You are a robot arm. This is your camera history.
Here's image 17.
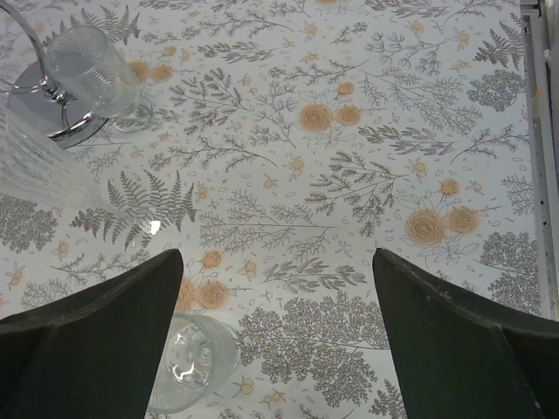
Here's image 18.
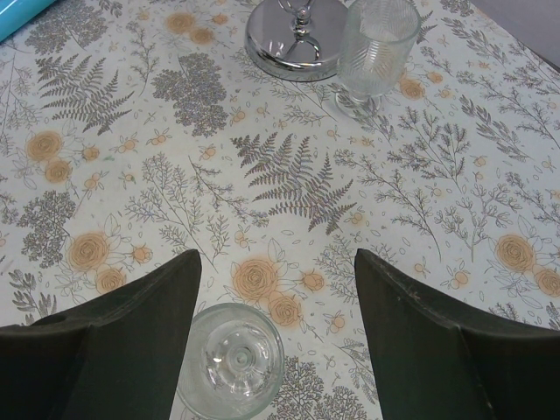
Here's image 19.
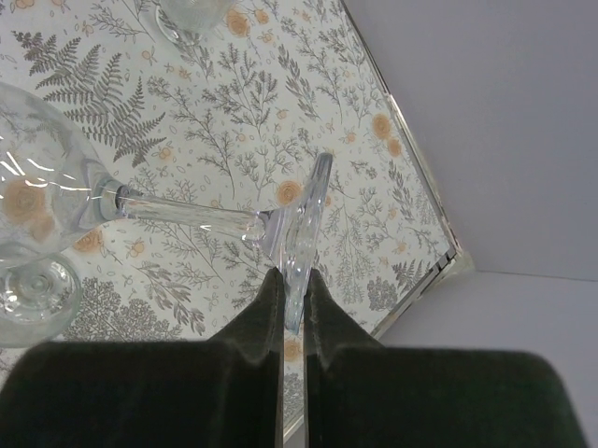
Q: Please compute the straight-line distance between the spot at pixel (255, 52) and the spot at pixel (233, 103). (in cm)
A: 7.6 cm
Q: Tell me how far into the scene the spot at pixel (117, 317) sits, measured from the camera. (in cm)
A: 37.8 cm
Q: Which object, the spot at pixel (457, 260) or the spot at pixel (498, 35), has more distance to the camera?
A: The spot at pixel (457, 260)
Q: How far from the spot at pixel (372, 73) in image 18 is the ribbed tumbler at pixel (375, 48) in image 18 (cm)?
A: 3.0 cm
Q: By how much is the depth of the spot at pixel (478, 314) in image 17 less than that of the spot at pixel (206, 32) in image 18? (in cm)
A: 37.9 cm
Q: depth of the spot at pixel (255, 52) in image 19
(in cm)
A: 46.3 cm
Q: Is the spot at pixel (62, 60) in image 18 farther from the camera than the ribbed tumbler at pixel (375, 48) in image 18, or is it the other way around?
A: The spot at pixel (62, 60) in image 18
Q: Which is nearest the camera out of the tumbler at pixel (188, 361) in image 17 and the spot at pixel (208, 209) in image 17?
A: The tumbler at pixel (188, 361) in image 17
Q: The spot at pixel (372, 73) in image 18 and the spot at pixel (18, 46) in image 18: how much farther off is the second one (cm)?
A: 11.1 cm
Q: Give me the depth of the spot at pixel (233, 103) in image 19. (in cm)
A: 44.7 cm
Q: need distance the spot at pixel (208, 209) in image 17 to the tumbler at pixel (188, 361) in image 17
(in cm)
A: 16.3 cm
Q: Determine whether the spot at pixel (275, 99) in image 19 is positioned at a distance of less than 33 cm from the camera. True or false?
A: False
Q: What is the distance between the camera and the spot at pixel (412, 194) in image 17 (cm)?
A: 37.8 cm
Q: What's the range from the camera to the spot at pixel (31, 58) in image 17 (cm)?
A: 50.1 cm
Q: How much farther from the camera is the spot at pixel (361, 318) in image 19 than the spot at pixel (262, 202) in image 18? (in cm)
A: 18.1 cm
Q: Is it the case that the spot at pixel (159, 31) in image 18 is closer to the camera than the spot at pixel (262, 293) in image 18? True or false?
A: False
